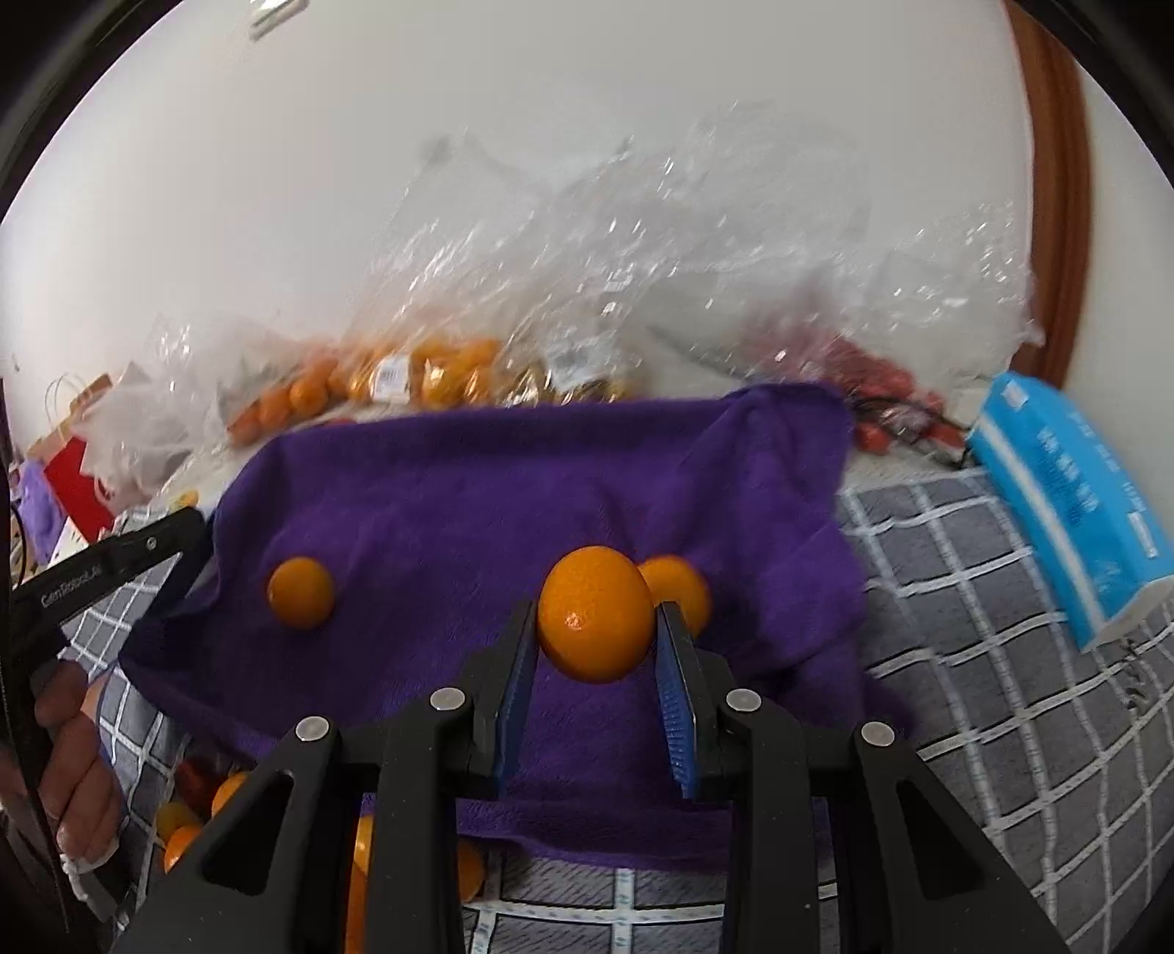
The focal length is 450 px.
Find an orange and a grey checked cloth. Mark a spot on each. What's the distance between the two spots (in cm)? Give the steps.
Orange: at (593, 604), depth ~ 10.6 cm
Grey checked cloth: at (943, 610), depth ~ 15.3 cm
Gap across the image ~ 15.8 cm
Depth gap = 15.3 - 10.6 = 4.7 cm
Distance = sqrt(gap across the image**2 + depth gap**2) = sqrt(15.8**2 + 4.7**2) = 16.5 cm
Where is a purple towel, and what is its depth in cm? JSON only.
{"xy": [438, 521], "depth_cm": 23.2}
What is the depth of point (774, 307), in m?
0.227
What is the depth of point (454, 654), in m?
0.168
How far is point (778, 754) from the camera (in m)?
0.060
